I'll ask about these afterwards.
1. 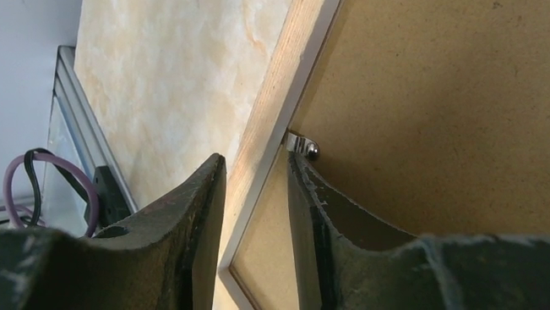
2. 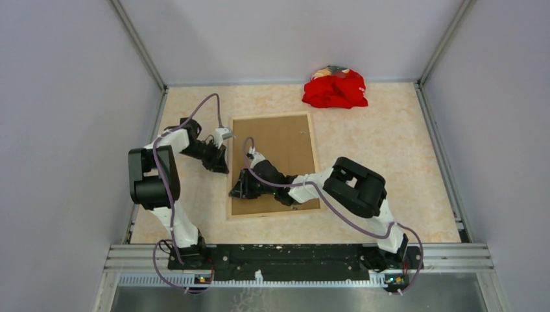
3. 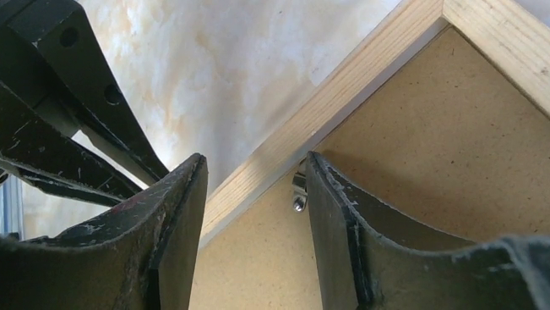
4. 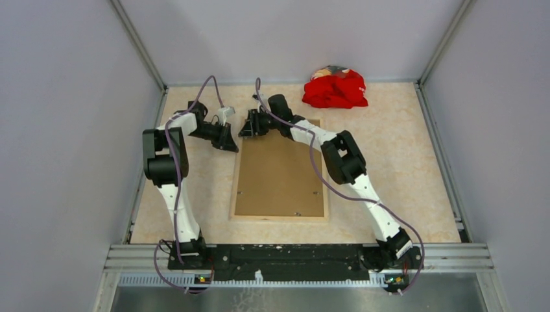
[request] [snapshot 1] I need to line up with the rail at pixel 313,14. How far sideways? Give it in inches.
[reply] right: 0.8 in
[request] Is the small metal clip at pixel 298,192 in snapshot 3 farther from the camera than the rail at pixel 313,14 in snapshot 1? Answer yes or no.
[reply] yes
